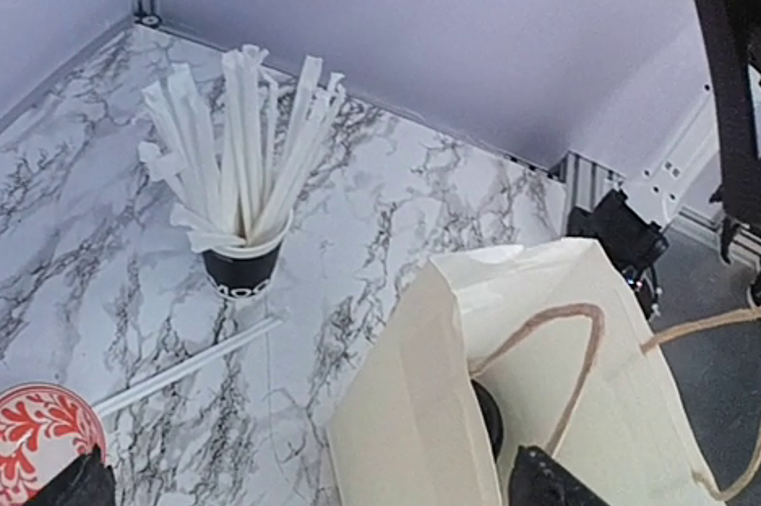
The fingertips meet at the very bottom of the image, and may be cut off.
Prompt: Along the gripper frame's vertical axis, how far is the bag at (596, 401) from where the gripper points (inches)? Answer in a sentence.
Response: You'd move 5.2 inches down.

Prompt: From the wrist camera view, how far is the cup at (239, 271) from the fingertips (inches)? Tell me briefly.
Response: Roughly 15.3 inches.

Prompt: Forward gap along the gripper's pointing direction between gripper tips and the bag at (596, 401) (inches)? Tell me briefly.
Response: Close to 5.4 inches.

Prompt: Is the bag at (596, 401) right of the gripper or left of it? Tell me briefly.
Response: Right, that's it.

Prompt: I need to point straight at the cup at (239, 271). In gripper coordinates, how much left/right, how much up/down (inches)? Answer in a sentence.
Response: It's 2.4 inches left and 6.6 inches down in the gripper's frame.

